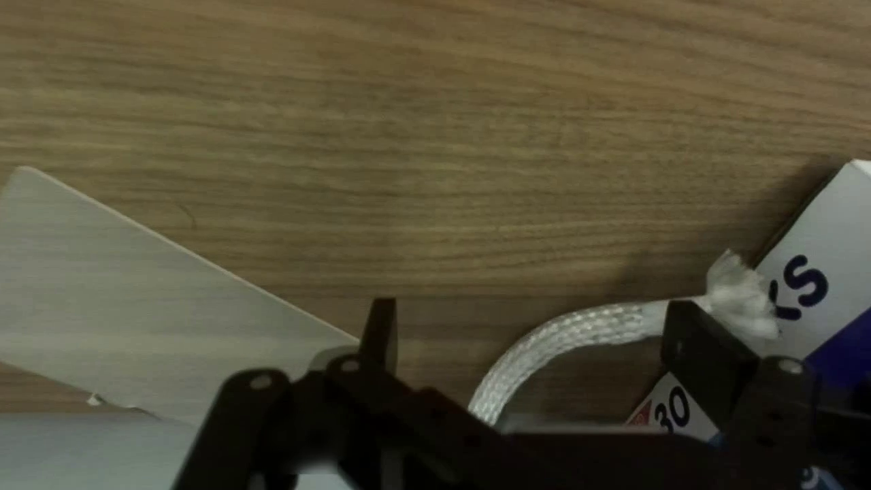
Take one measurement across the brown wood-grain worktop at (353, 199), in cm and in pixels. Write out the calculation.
True size ~ 22.3 cm
Edge pixels: (99, 199), (801, 199)
Size in pixels = 801 - 99 = 702 px
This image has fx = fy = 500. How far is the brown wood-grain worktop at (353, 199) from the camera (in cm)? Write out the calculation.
Distance from the camera = focal length * true size / size in pixels = 500 * 22.3 / 702 = 15.9 cm
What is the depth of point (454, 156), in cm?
14.7
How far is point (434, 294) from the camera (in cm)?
18.3
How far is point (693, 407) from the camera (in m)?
0.206
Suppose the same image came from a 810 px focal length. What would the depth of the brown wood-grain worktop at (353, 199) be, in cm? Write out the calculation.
Distance from the camera = focal length * true size / size in pixels = 810 * 22.3 / 702 = 25.7 cm
